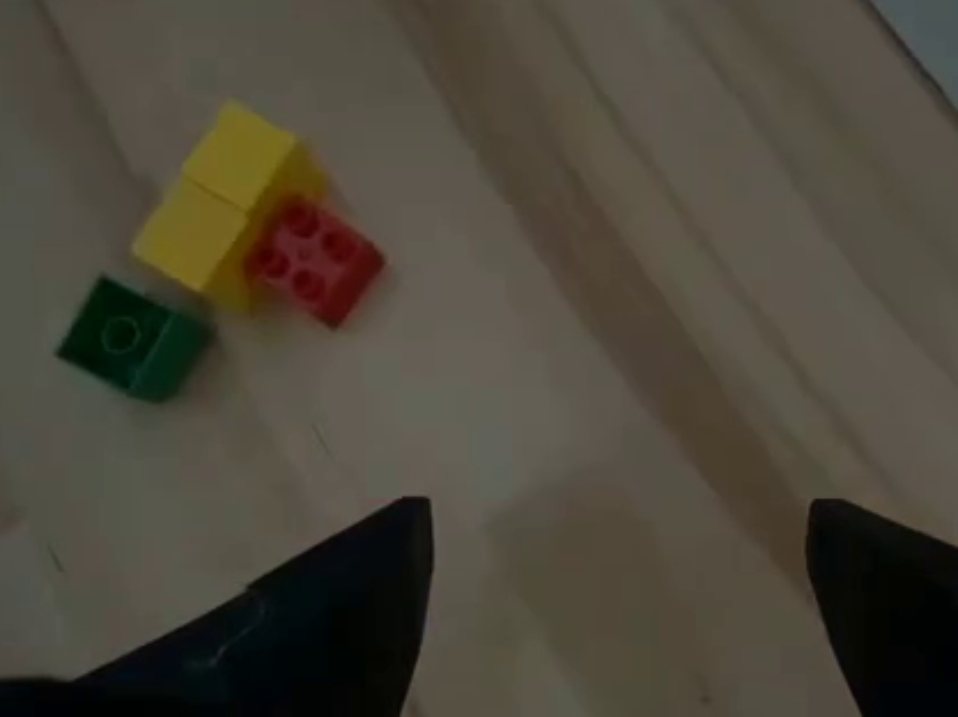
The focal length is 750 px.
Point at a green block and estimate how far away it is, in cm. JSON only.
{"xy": [138, 341], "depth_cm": 24.3}
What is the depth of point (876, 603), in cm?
8.8
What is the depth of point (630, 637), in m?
0.238
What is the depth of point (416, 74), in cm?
27.6
